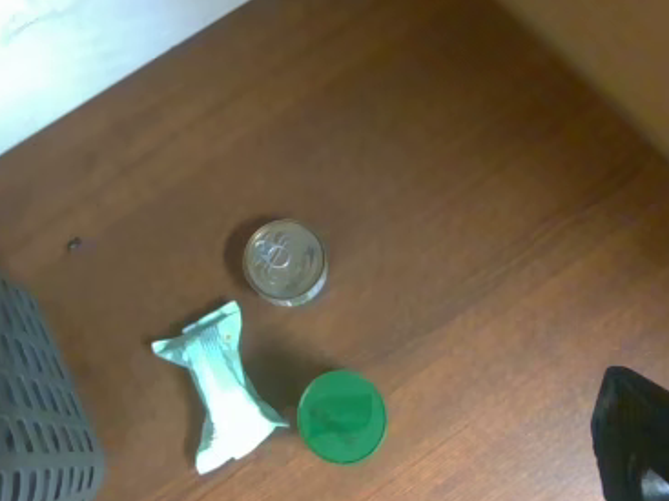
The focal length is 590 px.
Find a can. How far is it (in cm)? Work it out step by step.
Pixel: (287, 263)
Opposite edges: (255, 232), (317, 294)
Span in pixels = sqrt((317 - 255)^2 + (294 - 232)^2) = 88 px
Actual span ≈ 8.0 cm
Depth = focal length * actual span / span in pixels = 590 * 8.0 / 88 = 53.6 cm
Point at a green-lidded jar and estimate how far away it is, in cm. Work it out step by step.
Pixel: (343, 407)
Opposite edges: (341, 370), (341, 463)
Span in pixels = 463 - 370 = 93 px
Actual span ≈ 6.4 cm
Depth = focal length * actual span / span in pixels = 590 * 6.4 / 93 = 40.6 cm
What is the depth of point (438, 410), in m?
0.503
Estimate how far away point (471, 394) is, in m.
0.505
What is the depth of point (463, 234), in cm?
56.0
